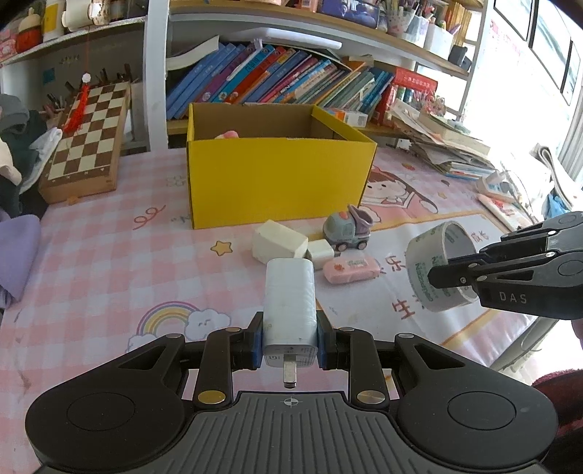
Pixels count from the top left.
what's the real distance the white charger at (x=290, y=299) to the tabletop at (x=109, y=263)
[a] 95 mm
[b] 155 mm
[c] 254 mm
c
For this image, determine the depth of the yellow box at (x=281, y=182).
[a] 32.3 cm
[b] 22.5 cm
a
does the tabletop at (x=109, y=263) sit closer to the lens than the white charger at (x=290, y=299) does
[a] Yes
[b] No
b
